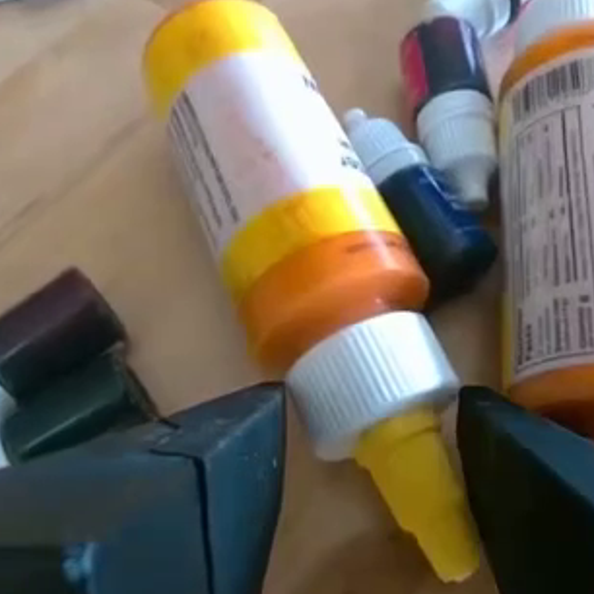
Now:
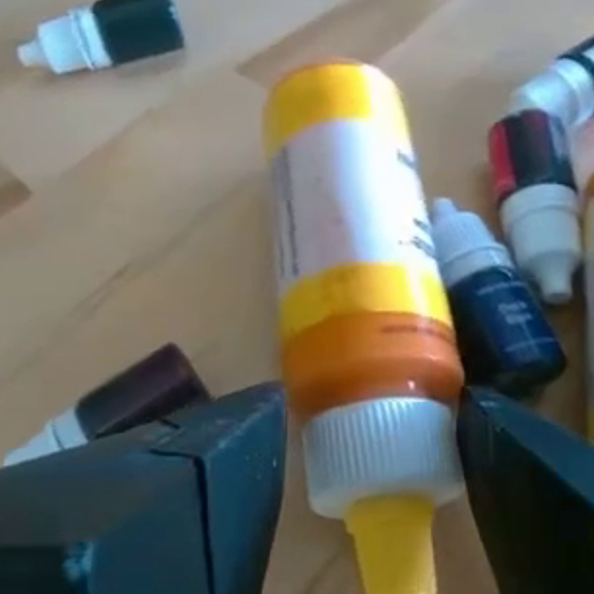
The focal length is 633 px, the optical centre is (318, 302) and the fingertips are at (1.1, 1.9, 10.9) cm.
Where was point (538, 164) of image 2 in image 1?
[452, 70]
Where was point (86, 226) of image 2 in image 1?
out of view
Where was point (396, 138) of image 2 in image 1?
[296, 66]
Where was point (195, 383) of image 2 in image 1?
[100, 304]
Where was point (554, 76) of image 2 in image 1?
out of view
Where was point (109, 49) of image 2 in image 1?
out of view
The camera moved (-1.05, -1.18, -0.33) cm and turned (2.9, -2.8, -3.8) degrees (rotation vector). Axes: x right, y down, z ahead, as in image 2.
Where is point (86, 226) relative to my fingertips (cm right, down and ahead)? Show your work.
Match in image 1: out of view, so can't triangulate
Depth ≈ 16.6 cm
Right of the camera = (x - centre x) · depth / focal length = (86 - 318) · 16.6 / 633 = -6.1 cm
Down from the camera = (y - centre y) · depth / focal length = (226 - 302) · 16.6 / 633 = -2.0 cm
Offset = (right, down, depth) - fingertips = (-6.1, -2.0, 16.6) - (1.1, 1.9, 10.9) = (-7.2, -3.9, 5.7) cm
Is that point where the fingertips would close? no
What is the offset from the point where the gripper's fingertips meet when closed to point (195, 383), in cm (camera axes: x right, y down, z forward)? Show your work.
Match in image 1: (100, 304)
Lens distortion: small
With the camera's turn undone = (100, 304) rotated by (-2.9, 2.8, 3.8) degrees = (133, 323)
Parallax in x = 133 - 195 = -62 px
Pixels from centre = 133 - 318 = -185 px
Depth = (focal length · move right - pixels from centre · move ahead) / parallax = (633 · (-1.05) - (-185) · (-0.33)) / (-62) = (-664.65 - 61.05) / (-62) = -725.7 / (-62) = 11.7 cm
Right of the camera = (x - centre x) · depth / focal length = (195 - 318) · 11.7 / 633 = -2.3 cm
Down from the camera = (y - centre y) · depth / focal length = (383 - 302) · 11.7 / 633 = 1.5 cm
Offset = (right, down, depth) - fingertips = (-2.3, 1.5, 11.7) - (1.1, 1.9, 10.9) = (-3.4, -0.4, 0.8) cm
Is that point where the fingertips would close? maybe
